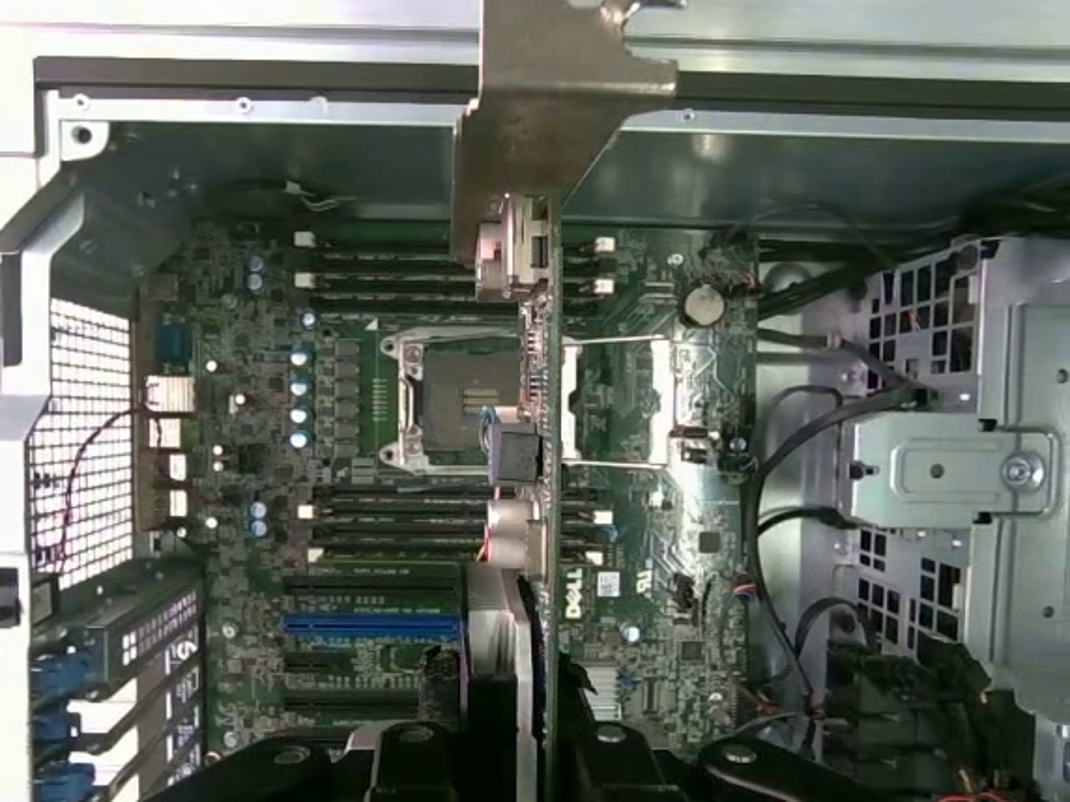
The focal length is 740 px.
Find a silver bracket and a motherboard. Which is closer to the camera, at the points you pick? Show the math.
Silver bracket: pixel (934, 472), depth ≈ 30.2 cm
Motherboard: pixel (332, 363), depth ≈ 37.5 cm
Depths: 30.2 < 37.5
Answer: silver bracket
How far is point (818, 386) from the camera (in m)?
0.39
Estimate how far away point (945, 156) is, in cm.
24.9
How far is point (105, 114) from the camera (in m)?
0.23
